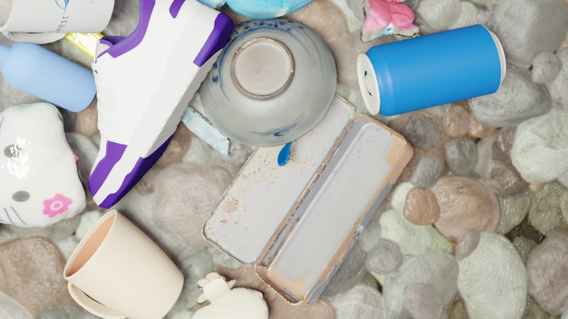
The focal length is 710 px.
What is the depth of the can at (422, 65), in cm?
78.0
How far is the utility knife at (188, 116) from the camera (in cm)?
77.5
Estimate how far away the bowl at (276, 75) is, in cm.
74.9
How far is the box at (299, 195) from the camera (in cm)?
77.8
